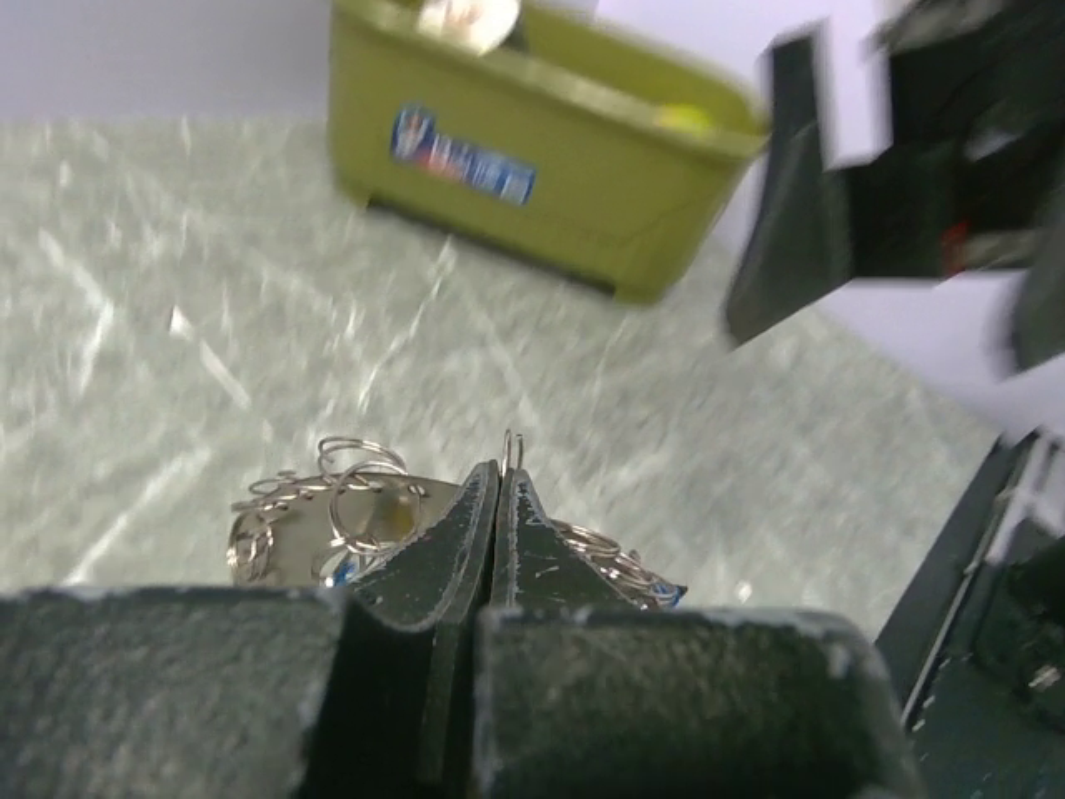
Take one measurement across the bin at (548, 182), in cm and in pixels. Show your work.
Physical size ≈ 33.6 cm
Edge pixels: (330, 57), (725, 203)
Apparent size = sqrt((725 - 330)^2 + (203 - 57)^2) = 421 px
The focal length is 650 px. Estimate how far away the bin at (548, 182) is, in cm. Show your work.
Distance = focal length * physical size / apparent size = 650 * 33.6 / 421 = 51.9 cm
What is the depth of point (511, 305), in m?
0.540
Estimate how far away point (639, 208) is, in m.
0.520
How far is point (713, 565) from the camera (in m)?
0.395
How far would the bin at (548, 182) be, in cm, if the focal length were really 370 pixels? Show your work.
Distance = focal length * physical size / apparent size = 370 * 33.6 / 421 = 29.5 cm
